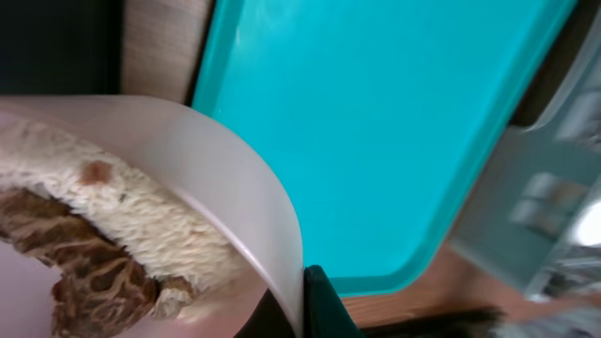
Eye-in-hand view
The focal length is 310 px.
Which of the spot at pixel x=247, y=44 or the spot at pixel x=395, y=176 is the shorter distance from the camera?
=> The spot at pixel x=247, y=44.
Which one is closer to the lens, the spot at pixel x=459, y=192 or the spot at pixel x=383, y=24, in this image?
=> The spot at pixel x=383, y=24.
depth from camera for the spot at pixel x=242, y=75
Measure in m.
=> 0.204m.
i need the depth for the spot at pixel x=146, y=54
Measure in m.
=> 0.177m.
The spot at pixel x=323, y=209 is how far from the camera? Measure in m.
=> 0.282m.
Compute the norm of the vector from the spot at pixel x=247, y=44 to the spot at pixel x=323, y=209. Measure in m.
=> 0.155m.
